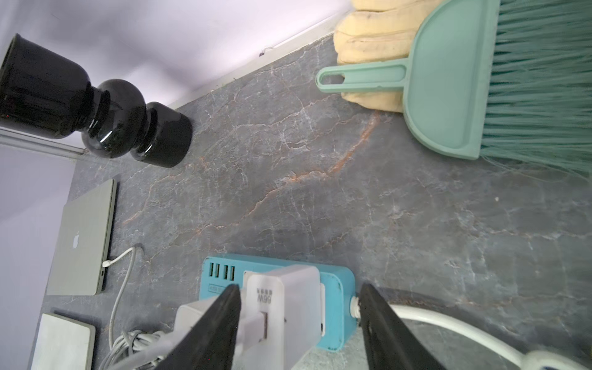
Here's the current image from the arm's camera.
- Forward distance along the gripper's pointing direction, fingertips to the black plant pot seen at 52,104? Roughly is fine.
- ~0.16 metres
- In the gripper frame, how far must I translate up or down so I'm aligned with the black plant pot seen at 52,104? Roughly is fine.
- 0.06 metres up
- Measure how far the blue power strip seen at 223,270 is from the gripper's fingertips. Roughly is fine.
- ~0.14 metres
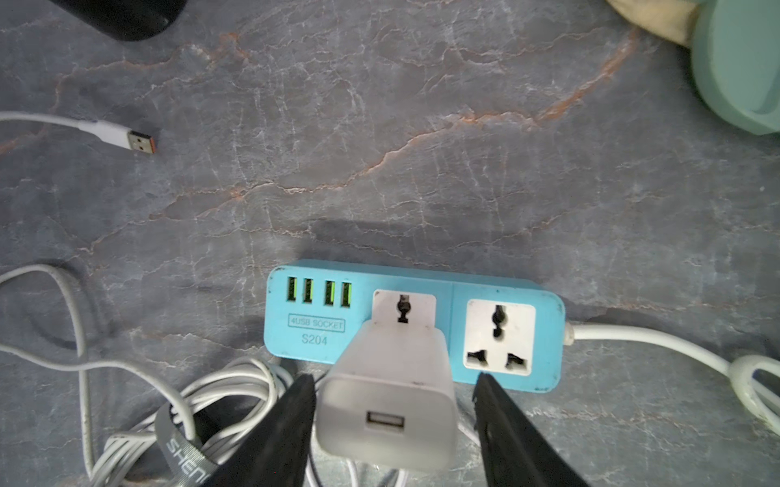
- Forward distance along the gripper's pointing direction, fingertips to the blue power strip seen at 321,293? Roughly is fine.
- ~0.06 metres
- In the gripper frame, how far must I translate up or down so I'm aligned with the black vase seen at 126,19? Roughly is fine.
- 0.13 metres up
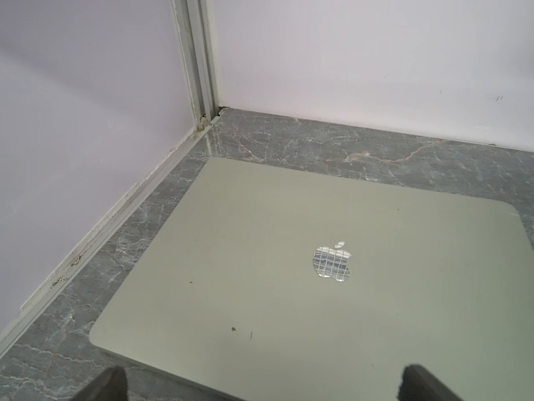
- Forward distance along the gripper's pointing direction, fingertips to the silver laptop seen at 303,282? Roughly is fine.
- ~0.11 metres
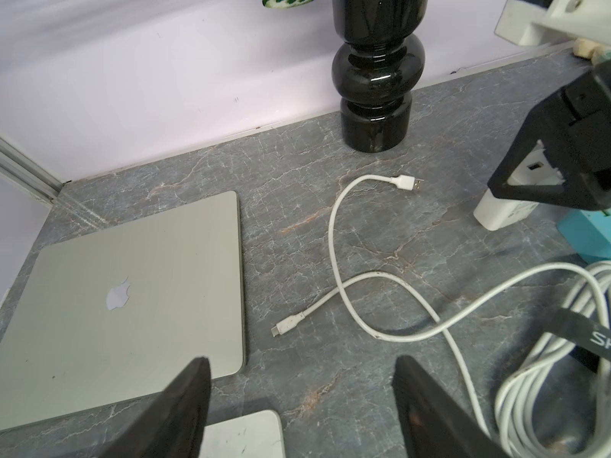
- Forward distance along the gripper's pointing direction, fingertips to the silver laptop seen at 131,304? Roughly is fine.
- ~0.16 metres
